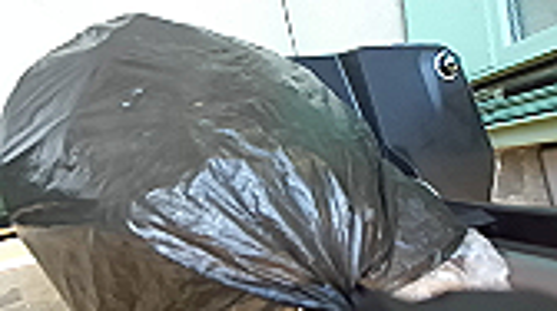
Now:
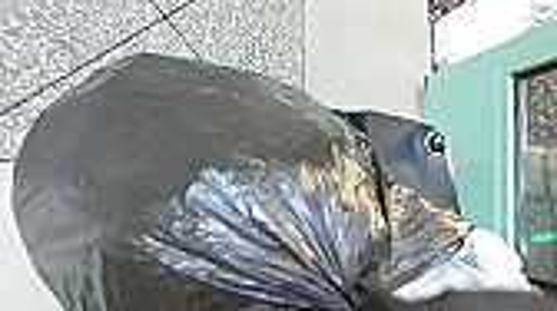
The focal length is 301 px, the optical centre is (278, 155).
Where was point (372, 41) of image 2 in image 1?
out of view
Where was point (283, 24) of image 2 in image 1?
out of view
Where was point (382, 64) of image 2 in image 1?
out of view
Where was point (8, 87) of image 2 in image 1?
out of view
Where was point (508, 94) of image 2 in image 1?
out of view
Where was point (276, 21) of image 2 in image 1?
out of view
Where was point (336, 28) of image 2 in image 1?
out of view
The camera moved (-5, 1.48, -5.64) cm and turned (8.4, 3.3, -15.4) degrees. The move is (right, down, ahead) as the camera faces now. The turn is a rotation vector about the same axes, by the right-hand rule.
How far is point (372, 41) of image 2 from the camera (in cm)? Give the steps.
In image 1: out of view, so can't triangulate
Depth ≈ 108.0 cm
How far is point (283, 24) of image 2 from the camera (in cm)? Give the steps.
In image 1: out of view, so can't triangulate
Depth ≈ 95.9 cm
